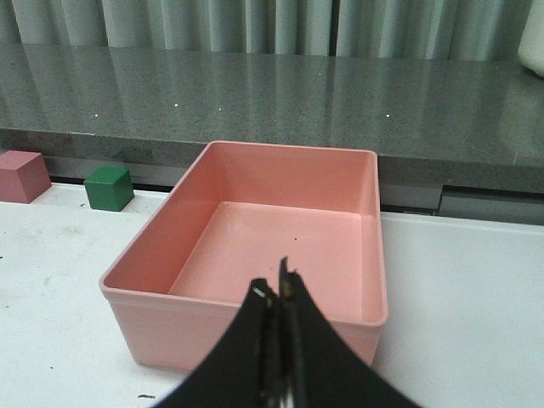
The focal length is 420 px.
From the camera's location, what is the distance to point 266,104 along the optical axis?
2.581 feet

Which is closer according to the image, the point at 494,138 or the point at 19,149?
the point at 494,138

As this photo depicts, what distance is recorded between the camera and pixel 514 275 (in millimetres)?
510

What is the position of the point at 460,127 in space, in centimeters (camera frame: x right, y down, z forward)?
(30.9, -10.8, 68.1)

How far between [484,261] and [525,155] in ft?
0.555

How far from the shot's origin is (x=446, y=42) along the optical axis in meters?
1.097

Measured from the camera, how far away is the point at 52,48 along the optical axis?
121.3cm

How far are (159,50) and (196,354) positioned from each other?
0.998 m

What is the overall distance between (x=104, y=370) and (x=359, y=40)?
1024mm

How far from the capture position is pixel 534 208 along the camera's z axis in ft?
1.964

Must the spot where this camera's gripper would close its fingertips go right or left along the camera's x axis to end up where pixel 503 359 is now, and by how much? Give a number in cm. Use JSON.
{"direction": "right", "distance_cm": 22.3}

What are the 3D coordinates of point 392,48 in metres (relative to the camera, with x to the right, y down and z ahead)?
(0.325, -0.384, 1.114)

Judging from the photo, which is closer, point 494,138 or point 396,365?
point 396,365

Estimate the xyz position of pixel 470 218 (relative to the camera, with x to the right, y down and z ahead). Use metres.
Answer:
(0.298, 0.037, 0.625)

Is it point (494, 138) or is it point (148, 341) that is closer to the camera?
point (148, 341)

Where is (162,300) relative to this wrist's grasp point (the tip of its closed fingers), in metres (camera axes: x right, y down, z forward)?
(-0.090, 0.055, 0.225)

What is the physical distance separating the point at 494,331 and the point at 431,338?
0.068 metres

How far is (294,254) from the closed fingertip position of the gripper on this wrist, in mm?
429

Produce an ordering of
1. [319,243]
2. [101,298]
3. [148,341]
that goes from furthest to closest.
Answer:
1. [319,243]
2. [101,298]
3. [148,341]

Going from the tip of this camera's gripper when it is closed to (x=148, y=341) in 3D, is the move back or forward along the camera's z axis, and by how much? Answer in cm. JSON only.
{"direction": "forward", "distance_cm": 26.2}

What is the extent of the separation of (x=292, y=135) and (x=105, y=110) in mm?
348

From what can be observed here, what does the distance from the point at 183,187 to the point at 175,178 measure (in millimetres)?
175

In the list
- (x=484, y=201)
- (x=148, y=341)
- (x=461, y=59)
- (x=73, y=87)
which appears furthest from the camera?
(x=461, y=59)

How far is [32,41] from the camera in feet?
4.254

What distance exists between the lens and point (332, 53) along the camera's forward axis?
1166mm

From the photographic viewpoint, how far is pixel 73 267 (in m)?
0.531

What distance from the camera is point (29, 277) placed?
515mm
